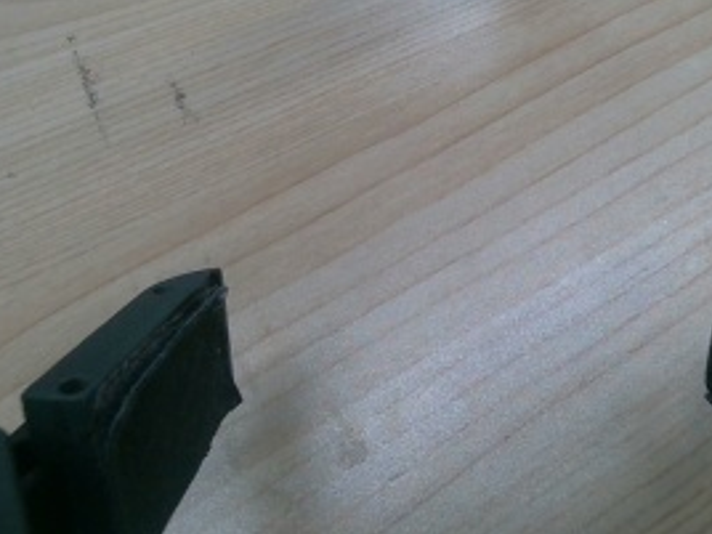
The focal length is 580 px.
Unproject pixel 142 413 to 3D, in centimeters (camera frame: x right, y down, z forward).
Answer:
(-2.5, 1.7, 7.0)

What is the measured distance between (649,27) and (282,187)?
0.11 meters

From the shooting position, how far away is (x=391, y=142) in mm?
142

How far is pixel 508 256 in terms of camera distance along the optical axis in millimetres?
126

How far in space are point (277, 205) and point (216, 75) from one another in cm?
4.6

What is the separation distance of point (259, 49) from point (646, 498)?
143mm

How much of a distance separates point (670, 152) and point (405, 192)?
6.5 centimetres

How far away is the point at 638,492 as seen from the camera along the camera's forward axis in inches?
4.01

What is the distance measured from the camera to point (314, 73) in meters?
0.15

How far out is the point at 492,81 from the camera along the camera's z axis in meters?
0.15

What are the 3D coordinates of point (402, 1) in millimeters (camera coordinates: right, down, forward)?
(13, -76, 164)

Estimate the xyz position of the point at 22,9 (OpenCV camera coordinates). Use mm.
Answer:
(-97, -76, 177)

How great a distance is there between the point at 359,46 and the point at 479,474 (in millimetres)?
114

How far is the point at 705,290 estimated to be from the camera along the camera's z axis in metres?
0.12

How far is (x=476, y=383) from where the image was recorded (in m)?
0.11

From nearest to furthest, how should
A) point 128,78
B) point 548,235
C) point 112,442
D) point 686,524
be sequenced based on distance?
point 112,442, point 686,524, point 548,235, point 128,78

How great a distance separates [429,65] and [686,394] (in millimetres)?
101

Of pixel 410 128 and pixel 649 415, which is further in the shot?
pixel 410 128

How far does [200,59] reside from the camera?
0.16 m

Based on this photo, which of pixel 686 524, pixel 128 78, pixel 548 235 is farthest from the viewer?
pixel 128 78

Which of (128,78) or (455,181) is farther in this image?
(128,78)

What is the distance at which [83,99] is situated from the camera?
0.522 feet

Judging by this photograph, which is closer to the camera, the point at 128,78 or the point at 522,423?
the point at 522,423
